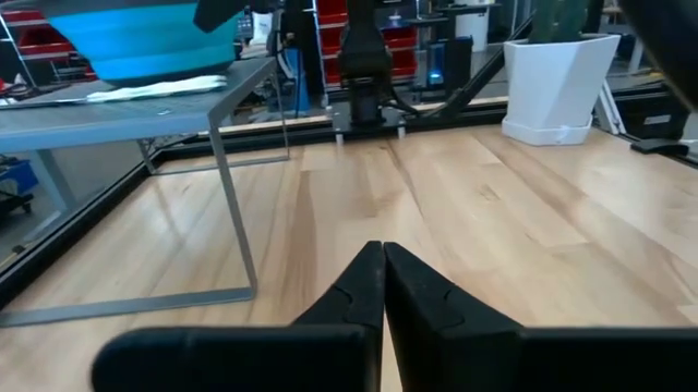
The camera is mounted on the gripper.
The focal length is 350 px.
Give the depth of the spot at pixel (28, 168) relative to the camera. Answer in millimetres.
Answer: It's roughly 2649mm from the lens.
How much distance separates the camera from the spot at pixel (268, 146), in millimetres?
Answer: Roughly 613mm from the viewpoint.
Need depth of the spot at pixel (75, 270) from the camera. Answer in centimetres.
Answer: It's roughly 34.4cm from the lens.
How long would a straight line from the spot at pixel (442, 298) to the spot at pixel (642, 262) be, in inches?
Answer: Just about 12.0in.
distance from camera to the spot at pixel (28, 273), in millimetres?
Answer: That's 333mm.
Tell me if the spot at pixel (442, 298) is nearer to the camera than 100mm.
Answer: Yes
